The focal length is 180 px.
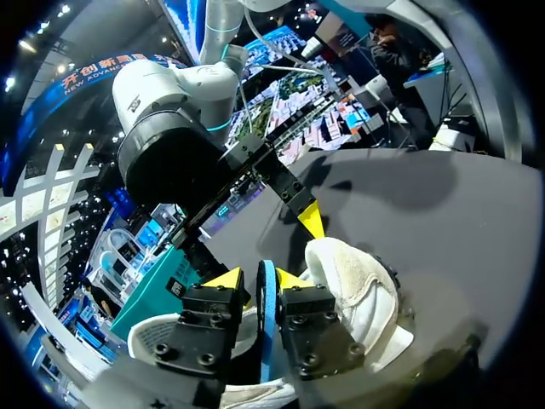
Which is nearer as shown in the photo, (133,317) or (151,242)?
(133,317)

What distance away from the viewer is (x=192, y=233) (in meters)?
0.17

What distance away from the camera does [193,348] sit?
44 mm

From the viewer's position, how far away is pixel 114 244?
387.7cm

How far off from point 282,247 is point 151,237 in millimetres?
5879

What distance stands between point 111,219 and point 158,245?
86.25 inches

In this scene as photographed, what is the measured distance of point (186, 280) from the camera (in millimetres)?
444

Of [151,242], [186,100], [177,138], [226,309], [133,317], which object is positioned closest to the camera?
[226,309]

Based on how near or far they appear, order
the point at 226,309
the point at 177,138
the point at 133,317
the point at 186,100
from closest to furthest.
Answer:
1. the point at 226,309
2. the point at 177,138
3. the point at 186,100
4. the point at 133,317

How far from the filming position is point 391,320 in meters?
0.07

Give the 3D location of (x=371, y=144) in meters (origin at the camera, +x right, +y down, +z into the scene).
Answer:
(1.450, -0.823, 2.092)

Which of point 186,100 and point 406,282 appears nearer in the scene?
point 406,282

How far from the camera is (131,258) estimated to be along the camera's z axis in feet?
13.74

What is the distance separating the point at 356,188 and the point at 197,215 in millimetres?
288

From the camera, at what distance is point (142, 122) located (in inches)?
3.54

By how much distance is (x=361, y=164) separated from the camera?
0.37 metres

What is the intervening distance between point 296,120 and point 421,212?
7.734 feet

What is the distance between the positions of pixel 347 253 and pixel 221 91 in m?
0.28

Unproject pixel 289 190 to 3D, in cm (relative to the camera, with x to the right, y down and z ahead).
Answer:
(1.8, -1.1, 14.3)

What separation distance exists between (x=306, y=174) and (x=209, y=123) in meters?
0.40

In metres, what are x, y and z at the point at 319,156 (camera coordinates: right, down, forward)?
(0.201, -0.181, 0.648)

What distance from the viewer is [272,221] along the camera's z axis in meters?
0.49

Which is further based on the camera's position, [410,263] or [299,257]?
[299,257]
